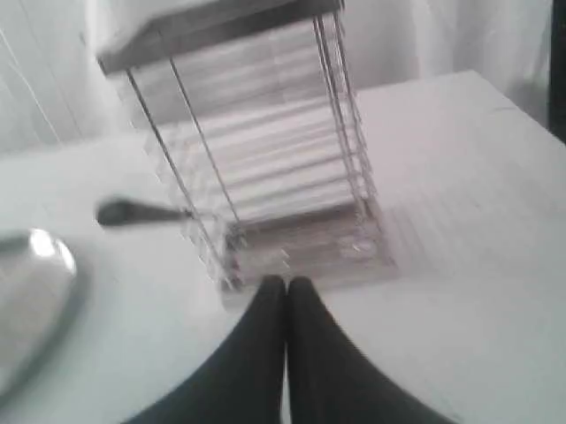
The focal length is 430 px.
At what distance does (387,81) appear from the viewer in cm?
74.3

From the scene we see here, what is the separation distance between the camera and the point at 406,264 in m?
0.38

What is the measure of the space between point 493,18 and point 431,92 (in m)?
0.17

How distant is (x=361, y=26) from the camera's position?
69.9cm

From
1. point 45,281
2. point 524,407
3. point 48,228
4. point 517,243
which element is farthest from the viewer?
point 48,228

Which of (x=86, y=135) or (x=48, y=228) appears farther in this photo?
(x=86, y=135)

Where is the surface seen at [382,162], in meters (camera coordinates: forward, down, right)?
(0.523, -0.035, 0.121)

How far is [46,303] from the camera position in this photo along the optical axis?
0.45 m

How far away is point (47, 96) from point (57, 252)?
1.341ft

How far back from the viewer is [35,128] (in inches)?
31.99

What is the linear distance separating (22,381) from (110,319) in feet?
0.27

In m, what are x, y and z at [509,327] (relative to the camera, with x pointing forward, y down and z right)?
(0.304, 0.094, 0.157)

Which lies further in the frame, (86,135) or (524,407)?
(86,135)

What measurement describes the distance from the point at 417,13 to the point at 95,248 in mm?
585

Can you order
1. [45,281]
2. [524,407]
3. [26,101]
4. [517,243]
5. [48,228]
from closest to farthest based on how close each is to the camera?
[524,407] → [517,243] → [45,281] → [48,228] → [26,101]

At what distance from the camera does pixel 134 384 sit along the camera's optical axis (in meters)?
0.35

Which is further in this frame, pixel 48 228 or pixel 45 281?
pixel 48 228

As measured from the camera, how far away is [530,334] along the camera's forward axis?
0.969 feet

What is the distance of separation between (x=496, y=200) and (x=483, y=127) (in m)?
0.15

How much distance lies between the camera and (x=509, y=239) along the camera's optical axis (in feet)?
1.22

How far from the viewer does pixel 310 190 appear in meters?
0.50

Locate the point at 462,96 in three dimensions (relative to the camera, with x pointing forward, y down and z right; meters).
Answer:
(0.619, -0.134, 0.254)

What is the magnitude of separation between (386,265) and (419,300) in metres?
0.05
